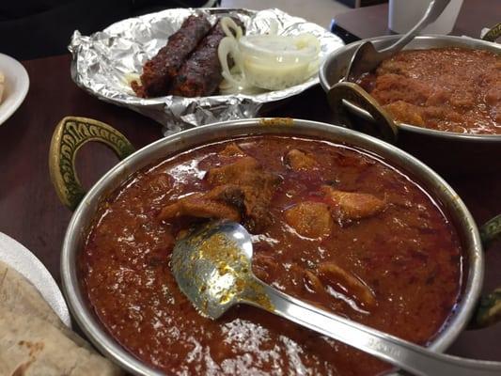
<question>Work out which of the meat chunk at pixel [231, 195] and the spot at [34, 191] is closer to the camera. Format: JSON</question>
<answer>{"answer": "meat chunk at pixel [231, 195]"}</answer>
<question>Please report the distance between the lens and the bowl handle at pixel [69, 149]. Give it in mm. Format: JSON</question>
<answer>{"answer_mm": 327}</answer>
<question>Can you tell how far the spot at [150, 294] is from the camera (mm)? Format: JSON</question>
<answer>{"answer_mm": 299}</answer>
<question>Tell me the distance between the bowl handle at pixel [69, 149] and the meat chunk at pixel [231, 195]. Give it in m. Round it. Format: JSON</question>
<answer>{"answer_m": 0.08}</answer>
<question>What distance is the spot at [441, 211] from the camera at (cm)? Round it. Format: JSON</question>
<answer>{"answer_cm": 32}</answer>
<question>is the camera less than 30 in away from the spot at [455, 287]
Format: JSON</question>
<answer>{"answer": true}</answer>
